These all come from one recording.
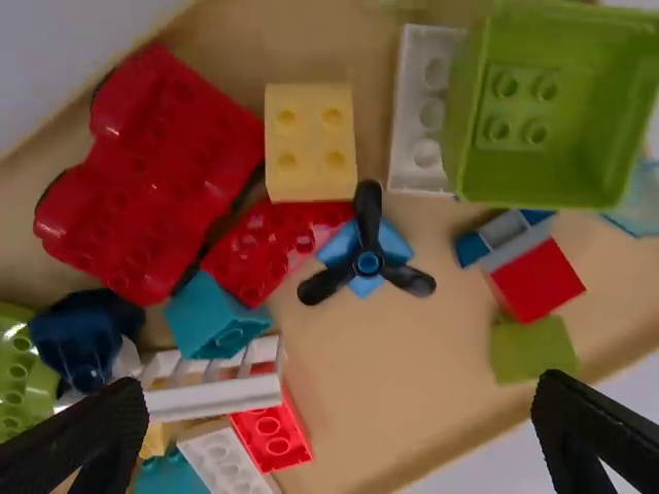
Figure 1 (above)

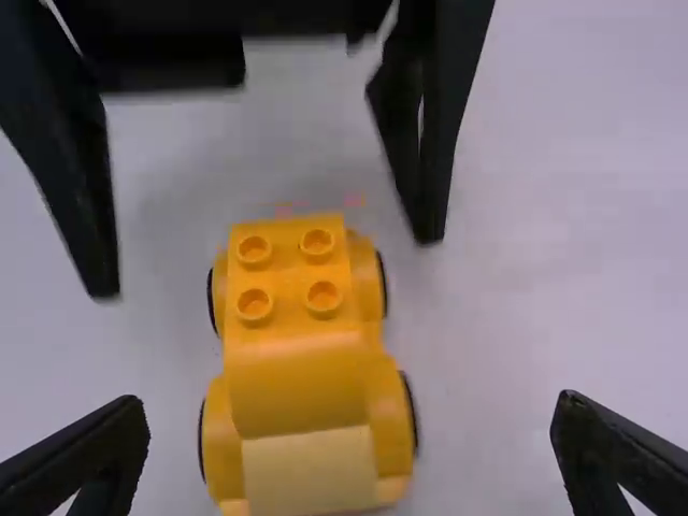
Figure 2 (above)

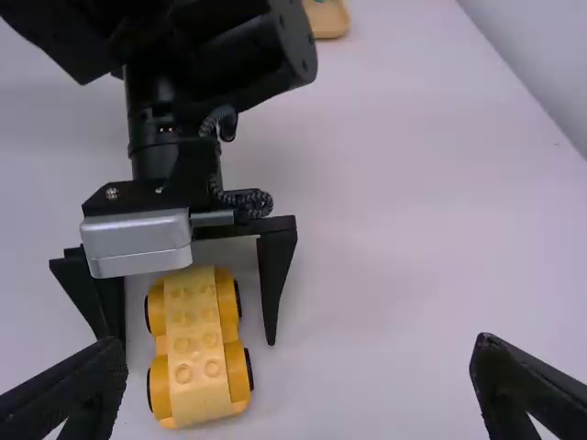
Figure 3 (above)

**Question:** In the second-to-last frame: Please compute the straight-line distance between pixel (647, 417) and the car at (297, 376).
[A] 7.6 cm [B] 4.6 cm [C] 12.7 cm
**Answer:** C

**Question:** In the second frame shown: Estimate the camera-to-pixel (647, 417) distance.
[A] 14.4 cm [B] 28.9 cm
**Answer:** A

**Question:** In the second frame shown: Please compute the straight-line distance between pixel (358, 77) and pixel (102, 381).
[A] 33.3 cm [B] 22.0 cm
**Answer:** B

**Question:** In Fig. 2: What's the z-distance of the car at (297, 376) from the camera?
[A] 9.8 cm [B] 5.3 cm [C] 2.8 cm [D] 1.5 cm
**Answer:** A

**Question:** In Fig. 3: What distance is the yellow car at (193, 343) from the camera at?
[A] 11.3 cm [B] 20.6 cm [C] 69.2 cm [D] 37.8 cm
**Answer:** B

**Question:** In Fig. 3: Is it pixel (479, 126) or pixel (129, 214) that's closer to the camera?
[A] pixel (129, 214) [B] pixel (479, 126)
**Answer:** A

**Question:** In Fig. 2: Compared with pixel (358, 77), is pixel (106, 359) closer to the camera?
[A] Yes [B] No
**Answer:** A

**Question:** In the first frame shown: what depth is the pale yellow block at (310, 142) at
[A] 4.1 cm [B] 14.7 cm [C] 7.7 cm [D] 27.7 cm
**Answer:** B

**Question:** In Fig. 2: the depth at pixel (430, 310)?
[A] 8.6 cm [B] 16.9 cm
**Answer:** B

